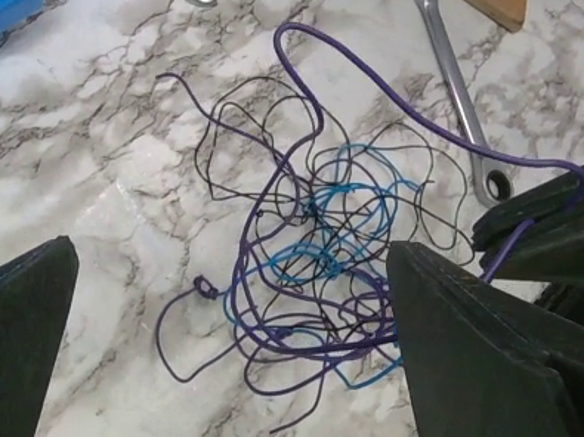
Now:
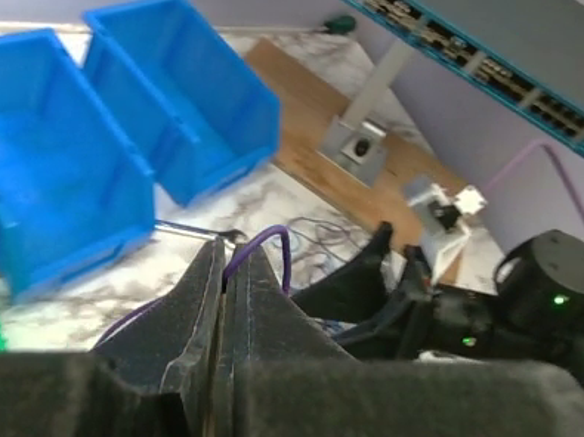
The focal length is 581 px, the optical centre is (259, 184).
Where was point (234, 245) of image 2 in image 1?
out of view
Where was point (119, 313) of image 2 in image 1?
[14, 138]
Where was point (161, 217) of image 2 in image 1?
out of view
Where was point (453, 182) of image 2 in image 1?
out of view
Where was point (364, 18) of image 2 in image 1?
out of view
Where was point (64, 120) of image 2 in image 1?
out of view
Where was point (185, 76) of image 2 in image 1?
out of view
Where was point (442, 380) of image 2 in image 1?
on the gripper
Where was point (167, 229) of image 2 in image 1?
out of view
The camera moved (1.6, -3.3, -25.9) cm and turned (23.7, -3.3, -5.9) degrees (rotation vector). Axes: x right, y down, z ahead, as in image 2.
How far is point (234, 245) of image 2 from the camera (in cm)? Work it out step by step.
In image 1: out of view, so can't triangulate
Depth ≈ 69.9 cm
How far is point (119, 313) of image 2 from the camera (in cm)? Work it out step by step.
In image 1: (14, 138)
Lens distortion: small
Corrected for the turn = (14, 138) rotated by (-23.7, 3.3, 5.9) degrees = (36, 359)
Parallax in x = 36 − 119 = -83 px
Pixels from centre = 36 − 259 = -223 px
Depth = (focal length × move right − pixels from centre × move ahead) ÷ parallax = (581 × 1.6 − (-223) × (-25.9)) ÷ (-83) = (929.6 − 5775.7) ÷ (-83) = -4846.1 ÷ (-83) = 58.4 cm
